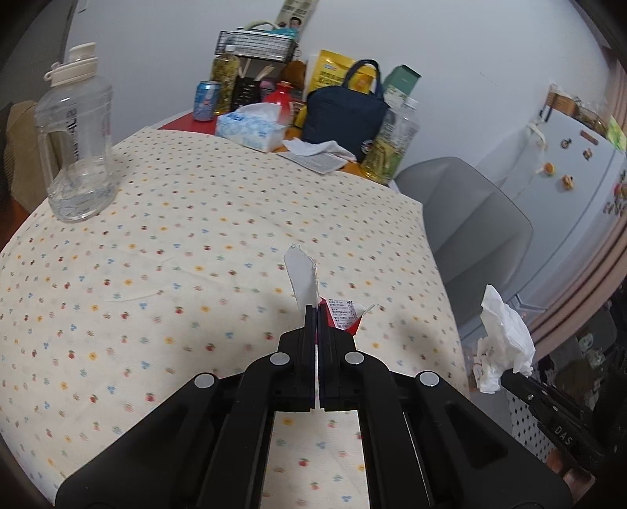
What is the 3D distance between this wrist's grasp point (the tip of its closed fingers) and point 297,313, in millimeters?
111

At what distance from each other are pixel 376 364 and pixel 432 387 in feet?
0.071

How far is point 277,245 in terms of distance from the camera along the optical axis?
29.5 centimetres

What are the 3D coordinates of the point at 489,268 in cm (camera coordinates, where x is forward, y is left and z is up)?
(49.4, -44.8, -4.4)

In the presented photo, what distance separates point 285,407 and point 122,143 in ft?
1.834

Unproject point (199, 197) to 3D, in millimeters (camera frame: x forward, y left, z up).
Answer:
(312, 162, 75)

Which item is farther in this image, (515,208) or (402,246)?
(515,208)

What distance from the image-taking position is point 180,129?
0.472 metres

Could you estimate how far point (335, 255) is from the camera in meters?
0.318

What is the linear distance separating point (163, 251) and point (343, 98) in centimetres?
53.9

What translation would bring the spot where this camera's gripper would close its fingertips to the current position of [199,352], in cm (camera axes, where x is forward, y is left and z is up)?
(4.4, 9.6, -5.2)

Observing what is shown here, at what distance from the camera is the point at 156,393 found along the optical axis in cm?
13.4

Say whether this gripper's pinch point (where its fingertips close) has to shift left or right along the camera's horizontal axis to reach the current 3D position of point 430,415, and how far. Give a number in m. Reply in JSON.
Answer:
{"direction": "right", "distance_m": 0.033}

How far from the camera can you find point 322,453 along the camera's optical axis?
143 millimetres

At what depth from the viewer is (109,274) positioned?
0.602 ft

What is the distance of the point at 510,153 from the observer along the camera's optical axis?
80.3 centimetres

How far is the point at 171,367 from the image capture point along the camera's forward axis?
0.508ft

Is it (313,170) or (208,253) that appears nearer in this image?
(208,253)

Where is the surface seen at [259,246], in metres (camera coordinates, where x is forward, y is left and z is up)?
(0.285, 0.065, 0.005)

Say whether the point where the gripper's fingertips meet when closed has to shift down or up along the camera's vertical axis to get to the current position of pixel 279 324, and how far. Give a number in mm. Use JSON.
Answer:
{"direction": "down", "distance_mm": 36}

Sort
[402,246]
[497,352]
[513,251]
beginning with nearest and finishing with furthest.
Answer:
[497,352], [402,246], [513,251]

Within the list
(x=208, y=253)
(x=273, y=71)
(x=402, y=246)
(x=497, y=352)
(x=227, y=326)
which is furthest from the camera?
(x=273, y=71)

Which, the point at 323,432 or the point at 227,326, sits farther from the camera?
the point at 227,326

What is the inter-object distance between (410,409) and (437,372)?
0.730 feet

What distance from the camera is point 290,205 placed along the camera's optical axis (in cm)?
36.8

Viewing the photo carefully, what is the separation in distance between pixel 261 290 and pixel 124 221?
203 mm

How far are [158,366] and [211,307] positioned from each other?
0.078m
